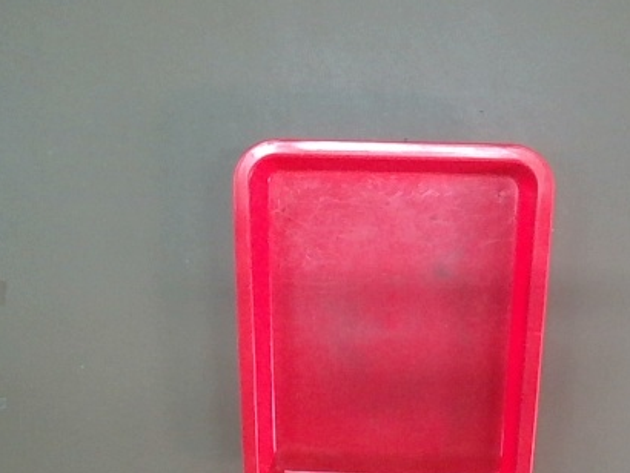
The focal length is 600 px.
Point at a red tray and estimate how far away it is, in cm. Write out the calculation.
Pixel: (392, 258)
Edge pixels: (239, 325), (542, 330)
Apparent span = √((542 - 239)² + (330 - 325)²) = 303 px
True span ≈ 26.3 cm
Distance = focal length · true span / apparent span = 600 · 26.3 / 303 = 52.1 cm
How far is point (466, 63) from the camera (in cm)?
49.5
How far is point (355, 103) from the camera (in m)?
0.50
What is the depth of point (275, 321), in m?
0.55
